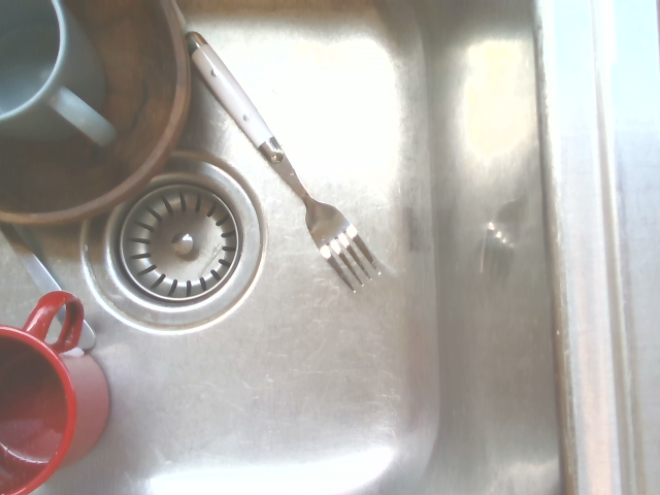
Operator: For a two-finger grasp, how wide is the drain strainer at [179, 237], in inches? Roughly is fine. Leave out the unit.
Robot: 3
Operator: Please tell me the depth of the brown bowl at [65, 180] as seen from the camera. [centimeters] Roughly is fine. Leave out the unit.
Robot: 40
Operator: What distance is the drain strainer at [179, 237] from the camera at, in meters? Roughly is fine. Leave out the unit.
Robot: 0.43
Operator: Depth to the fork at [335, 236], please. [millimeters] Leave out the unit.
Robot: 414
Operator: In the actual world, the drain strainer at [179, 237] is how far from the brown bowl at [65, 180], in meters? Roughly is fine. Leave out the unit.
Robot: 0.08
